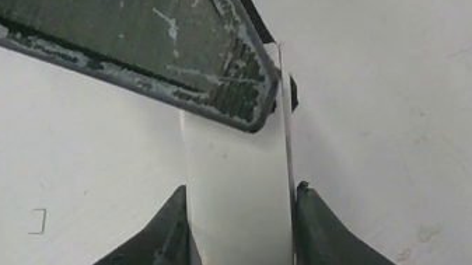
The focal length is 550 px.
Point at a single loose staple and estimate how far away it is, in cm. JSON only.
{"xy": [38, 219], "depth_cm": 27.6}
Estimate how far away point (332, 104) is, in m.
0.259
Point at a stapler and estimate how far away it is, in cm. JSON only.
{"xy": [241, 215], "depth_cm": 11.7}
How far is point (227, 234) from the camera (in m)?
0.117
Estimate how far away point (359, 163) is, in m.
0.248
